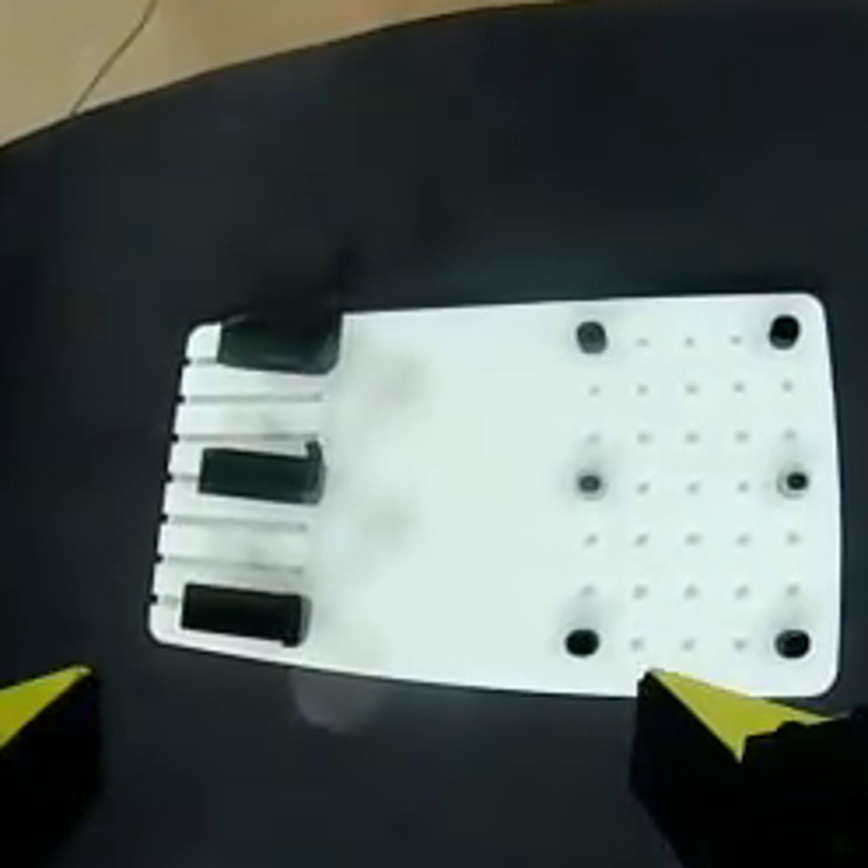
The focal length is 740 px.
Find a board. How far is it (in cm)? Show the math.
Location: (477, 530)
Edge pixels: (490, 305), (497, 687)
Span in pixels = √((497 − 490)² + (687 − 305)²) = 382 px
Real span ≈ 15.7 cm
Depth = focal length × real span ÷ span in pixels = 740 × 15.7 ÷ 382 = 30.4 cm
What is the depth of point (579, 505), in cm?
27.9
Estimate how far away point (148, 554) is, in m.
0.349
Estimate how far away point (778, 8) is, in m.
0.308
